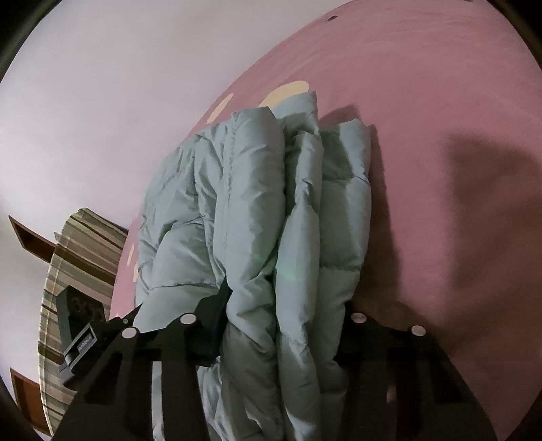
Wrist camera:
measured depth of the spot at (177, 332) = 6.6 centimetres.
distance camera to the spot at (184, 132) = 69.9 centimetres.
sensor-to-spot at (303, 68) distance = 25.9 centimetres.
the spot at (315, 310) depth estimate = 8.2 centimetres.
